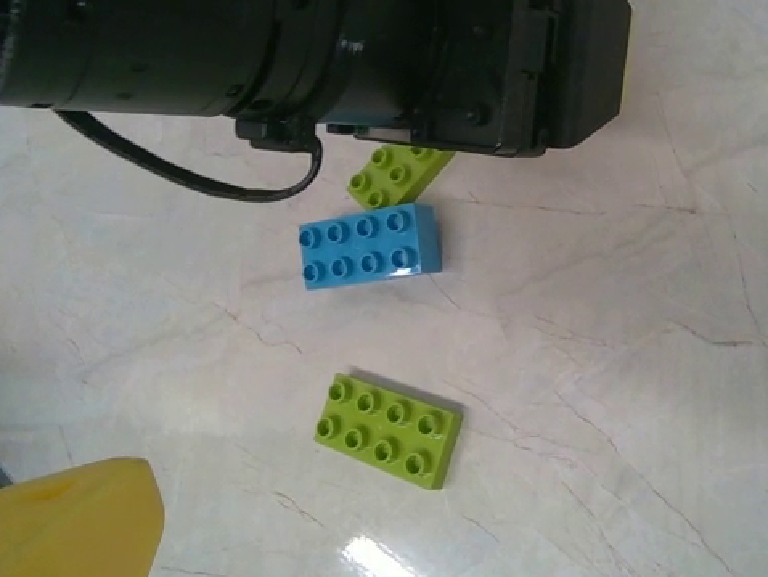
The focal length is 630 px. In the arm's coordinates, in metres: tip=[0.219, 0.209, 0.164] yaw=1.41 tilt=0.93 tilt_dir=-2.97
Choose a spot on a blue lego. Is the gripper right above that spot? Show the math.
Blue lego: at (370, 248)
Going straight down, the gripper lands at: (648, 502)
Error right in the picture ≈ -0.107 m
Error up in the picture ≈ 0.108 m
Picture right, in the arm's axes = (cos(yaw), sin(yaw)) = (cos(1.41), sin(1.41)) = (0.160, 0.987)
Picture up, in the arm's axes = (-sin(yaw), cos(yaw)) = (-0.987, 0.160)
Move = error right × picture right + error up × picture up = -0.107 × (0.160, 0.987) + 0.108 × (-0.987, 0.160) = (-0.124, -0.088) m
Target = tip + move = (0.219, 0.209) + (-0.124, -0.088) = (0.095, 0.121) m
Distance to move = √((-0.124)² + (-0.088)²) = 0.152 m
Lined up (within 0.02 m)? 0.152 ≥ 0.02, so no
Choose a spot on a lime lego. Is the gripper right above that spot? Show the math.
Lime lego: at (388, 429)
Going straight down, the gripper lands at: (648, 502)
Error right in the picture ≈ -0.103 m
Error up in the picture ≈ 0.030 m
Picture right, in the arm's axes = (cos(yaw), sin(yaw)) = (cos(1.41), sin(1.41)) = (0.160, 0.987)
Picture up, in the arm's axes = (-sin(yaw), cos(yaw)) = (-0.987, 0.160)
Move = error right × picture right + error up × picture up = -0.103 × (0.160, 0.987) + 0.030 × (-0.987, 0.160) = (-0.046, -0.097) m
Target = tip + move = (0.219, 0.209) + (-0.046, -0.097) = (0.173, 0.112) m
Distance to move = √((-0.046)² + (-0.097)²) = 0.107 m
Lined up (within 0.02 m)? 0.107 ≥ 0.02, so no
